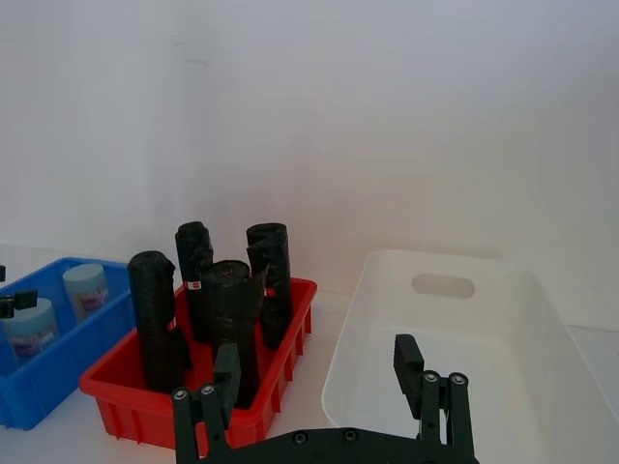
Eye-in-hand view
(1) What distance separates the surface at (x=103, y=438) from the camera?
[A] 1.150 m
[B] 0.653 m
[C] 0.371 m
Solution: C
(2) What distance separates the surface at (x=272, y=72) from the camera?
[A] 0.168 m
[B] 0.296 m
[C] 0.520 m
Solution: C
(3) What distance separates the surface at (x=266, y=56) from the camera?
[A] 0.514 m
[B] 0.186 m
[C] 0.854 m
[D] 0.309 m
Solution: A
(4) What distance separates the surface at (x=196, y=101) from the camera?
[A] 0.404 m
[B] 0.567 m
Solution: B
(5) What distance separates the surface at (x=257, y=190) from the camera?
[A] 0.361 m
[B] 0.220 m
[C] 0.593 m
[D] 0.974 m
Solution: C
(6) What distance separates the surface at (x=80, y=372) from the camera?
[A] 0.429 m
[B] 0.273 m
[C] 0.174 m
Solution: A
